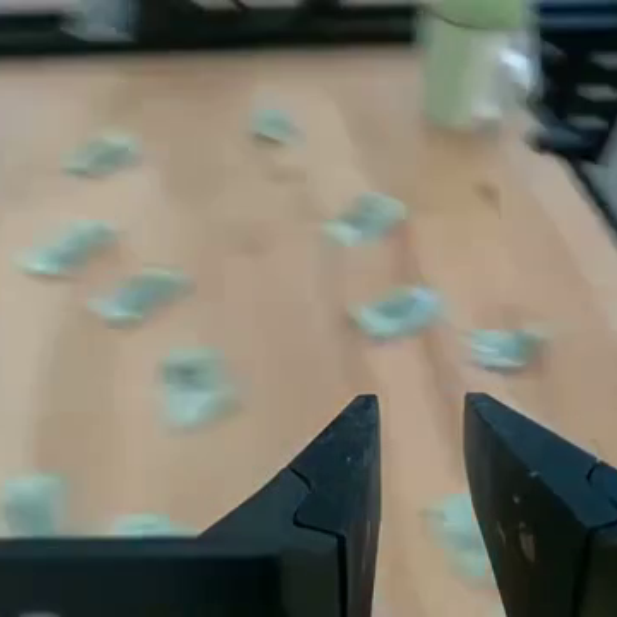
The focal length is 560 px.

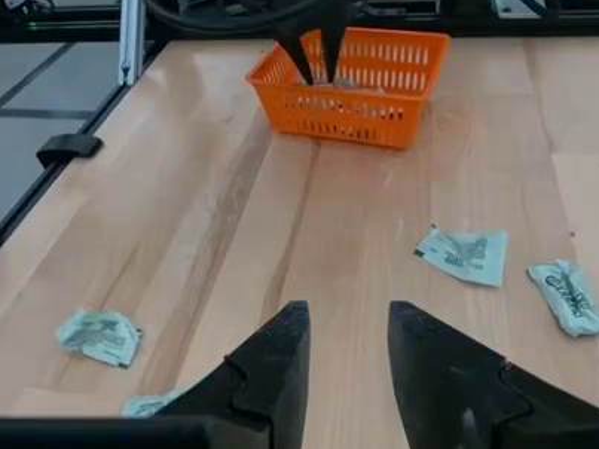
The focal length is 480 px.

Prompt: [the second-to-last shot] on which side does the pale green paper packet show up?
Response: left

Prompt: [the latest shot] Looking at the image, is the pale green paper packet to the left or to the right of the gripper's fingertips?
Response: right

